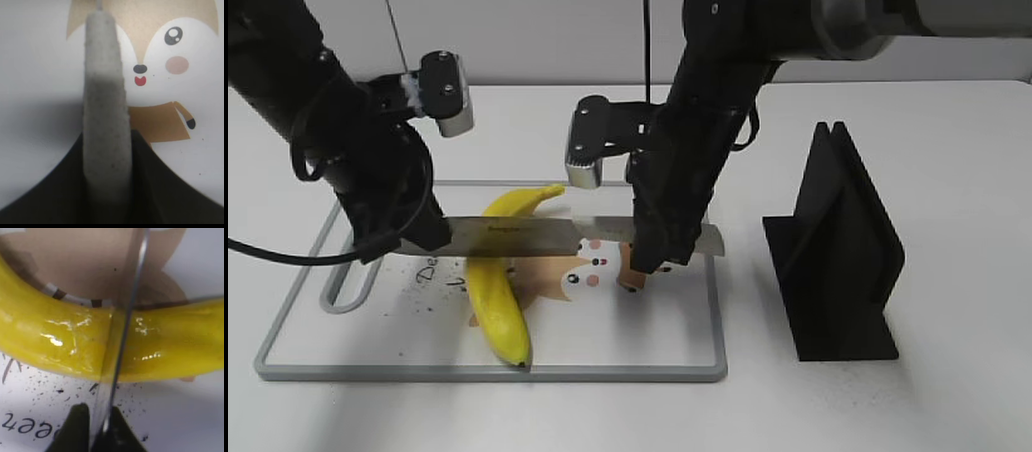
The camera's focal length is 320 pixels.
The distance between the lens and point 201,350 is 12.6 centimeters.
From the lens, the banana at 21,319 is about 11.9 centimeters away.
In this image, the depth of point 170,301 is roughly 16.0 centimeters.
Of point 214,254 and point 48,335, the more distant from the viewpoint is point 214,254.
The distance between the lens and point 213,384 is 16.2 centimeters.
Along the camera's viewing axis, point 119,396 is 15.7 centimeters out.
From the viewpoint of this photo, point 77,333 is 12.1 centimeters away.
